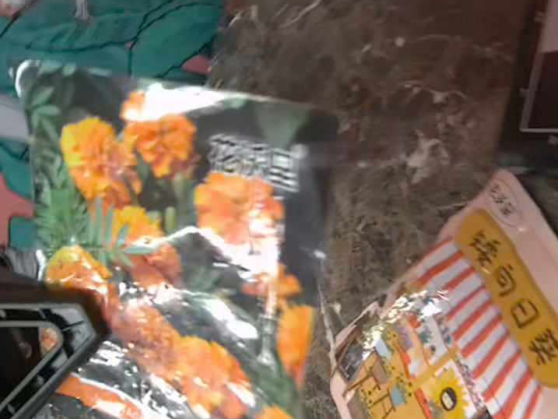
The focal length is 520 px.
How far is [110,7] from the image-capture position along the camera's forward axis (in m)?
0.648

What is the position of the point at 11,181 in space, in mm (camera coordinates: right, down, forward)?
(-297, -29, 621)

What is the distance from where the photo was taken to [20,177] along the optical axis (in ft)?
2.050

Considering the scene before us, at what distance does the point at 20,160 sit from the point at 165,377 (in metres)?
0.539

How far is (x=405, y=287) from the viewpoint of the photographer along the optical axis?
0.980ft

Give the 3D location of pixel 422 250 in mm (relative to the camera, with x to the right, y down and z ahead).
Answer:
(84, 23, 296)

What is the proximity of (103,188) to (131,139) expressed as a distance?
0.061ft

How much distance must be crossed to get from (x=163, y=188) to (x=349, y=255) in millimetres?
227

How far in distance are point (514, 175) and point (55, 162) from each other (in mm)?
201

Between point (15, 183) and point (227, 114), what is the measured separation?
22.40 inches

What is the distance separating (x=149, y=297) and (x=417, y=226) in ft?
0.625

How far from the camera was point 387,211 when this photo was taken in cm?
32.9

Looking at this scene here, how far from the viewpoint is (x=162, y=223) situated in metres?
0.148

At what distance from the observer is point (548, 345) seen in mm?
221

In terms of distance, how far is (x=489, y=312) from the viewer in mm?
249

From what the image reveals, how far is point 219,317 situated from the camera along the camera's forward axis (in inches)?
5.54

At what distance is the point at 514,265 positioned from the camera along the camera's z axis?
0.241 meters

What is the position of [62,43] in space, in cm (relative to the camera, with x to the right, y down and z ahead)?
(-24.3, -17.6, 62.9)
